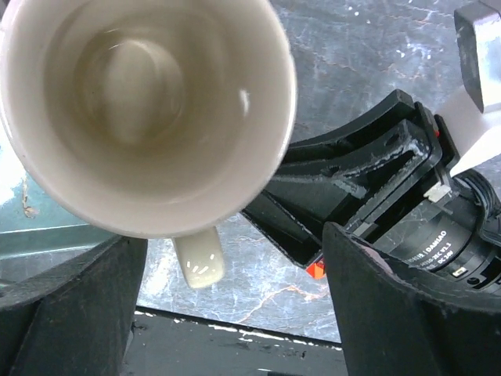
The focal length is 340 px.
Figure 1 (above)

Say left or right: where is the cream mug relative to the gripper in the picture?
Left
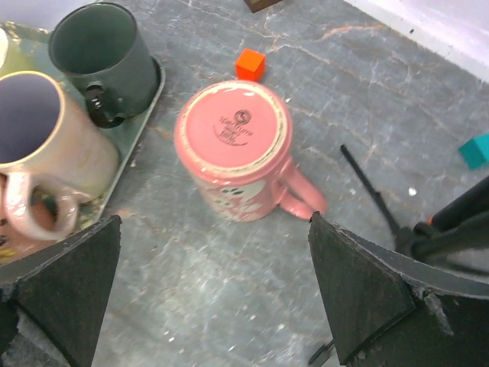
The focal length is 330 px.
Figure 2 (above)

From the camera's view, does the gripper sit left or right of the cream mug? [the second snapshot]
Right
